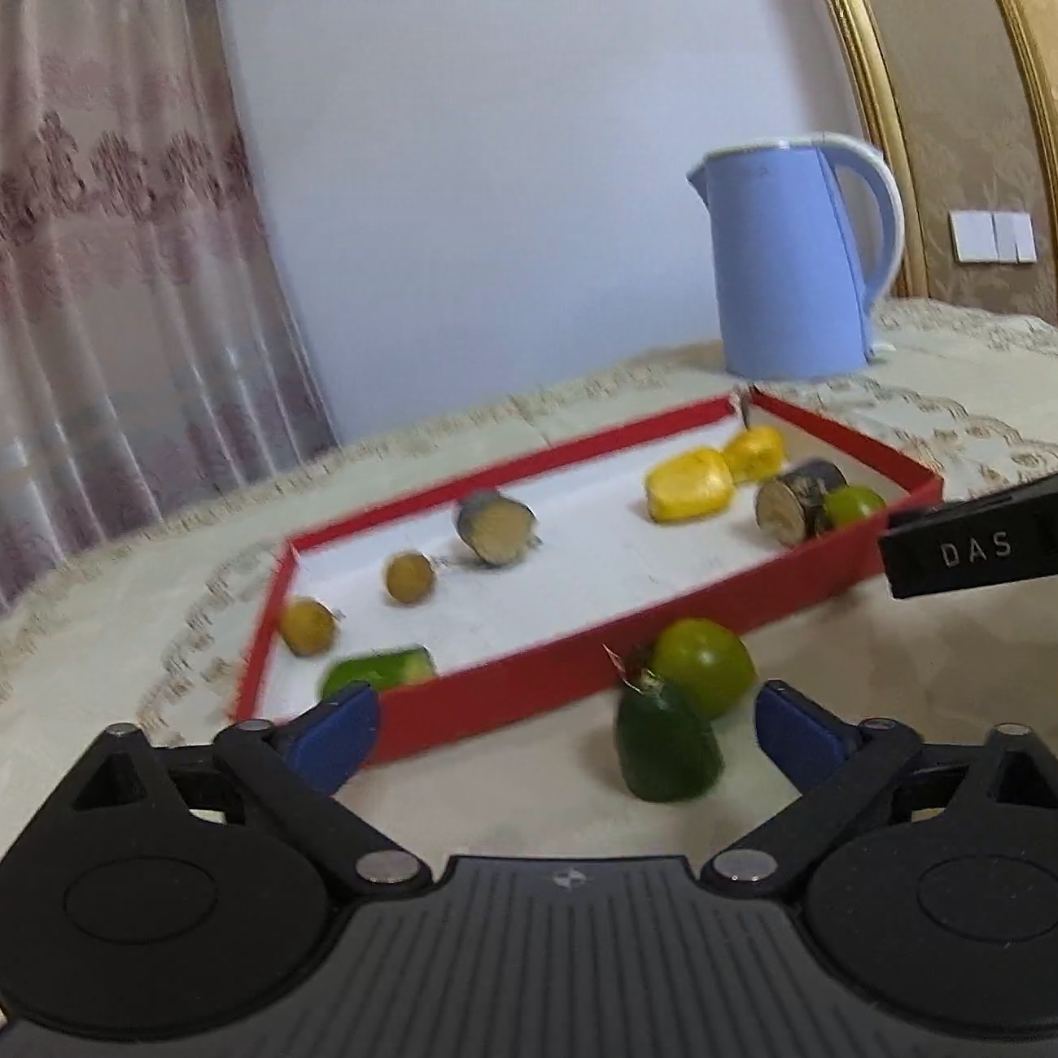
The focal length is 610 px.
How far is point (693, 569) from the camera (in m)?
0.286
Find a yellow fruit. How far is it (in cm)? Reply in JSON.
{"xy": [688, 487], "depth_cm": 32.3}
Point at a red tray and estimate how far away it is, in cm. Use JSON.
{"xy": [480, 696], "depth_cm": 20.5}
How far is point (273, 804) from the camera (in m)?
0.070
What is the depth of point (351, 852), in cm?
6.3
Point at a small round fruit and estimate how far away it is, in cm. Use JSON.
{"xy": [408, 578], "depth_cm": 30.2}
